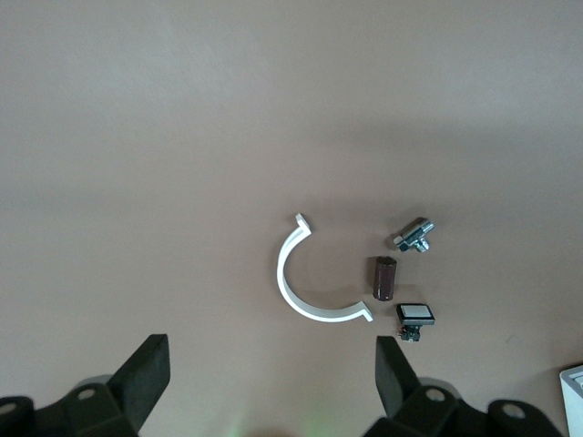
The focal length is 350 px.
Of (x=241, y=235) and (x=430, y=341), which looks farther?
(x=430, y=341)

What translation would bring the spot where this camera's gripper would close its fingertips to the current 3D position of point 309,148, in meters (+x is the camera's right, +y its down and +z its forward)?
(0.030, -0.161, 0.311)

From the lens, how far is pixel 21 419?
96mm

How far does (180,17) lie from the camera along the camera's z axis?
422 mm

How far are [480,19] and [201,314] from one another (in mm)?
558

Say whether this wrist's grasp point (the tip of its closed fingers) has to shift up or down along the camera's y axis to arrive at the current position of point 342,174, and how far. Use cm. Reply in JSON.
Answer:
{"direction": "up", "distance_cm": 12.8}

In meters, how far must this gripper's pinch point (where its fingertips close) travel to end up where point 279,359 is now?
0.456

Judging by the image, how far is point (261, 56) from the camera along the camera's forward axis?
43.7 centimetres

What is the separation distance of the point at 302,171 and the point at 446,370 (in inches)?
16.76

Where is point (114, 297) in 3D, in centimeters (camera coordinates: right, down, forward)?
(-28.1, 11.7, 54.8)

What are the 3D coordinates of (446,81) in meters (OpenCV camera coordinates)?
(0.195, -0.180, 0.447)

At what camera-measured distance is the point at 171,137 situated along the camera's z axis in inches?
18.45

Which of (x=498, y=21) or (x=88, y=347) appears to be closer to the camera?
(x=498, y=21)

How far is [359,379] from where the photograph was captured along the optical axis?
1.980 feet

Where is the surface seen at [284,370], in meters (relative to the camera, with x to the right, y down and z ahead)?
(-0.016, 0.252, 0.596)

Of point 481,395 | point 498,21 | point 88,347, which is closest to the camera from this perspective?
point 498,21

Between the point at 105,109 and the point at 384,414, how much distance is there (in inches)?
26.14

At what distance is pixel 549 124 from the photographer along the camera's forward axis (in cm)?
46.6

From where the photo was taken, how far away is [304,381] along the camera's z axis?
60.4cm

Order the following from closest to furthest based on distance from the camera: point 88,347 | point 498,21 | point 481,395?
point 498,21
point 88,347
point 481,395

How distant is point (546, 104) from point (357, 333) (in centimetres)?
42.1

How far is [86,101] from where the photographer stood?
1.484ft

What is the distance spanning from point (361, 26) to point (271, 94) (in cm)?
13.5

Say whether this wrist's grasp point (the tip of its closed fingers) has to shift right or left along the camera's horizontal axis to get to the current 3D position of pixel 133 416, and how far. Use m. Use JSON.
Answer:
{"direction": "left", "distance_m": 0.047}

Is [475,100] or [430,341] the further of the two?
[430,341]

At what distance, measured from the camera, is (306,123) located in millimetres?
464

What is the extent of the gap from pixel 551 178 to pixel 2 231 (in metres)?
0.791
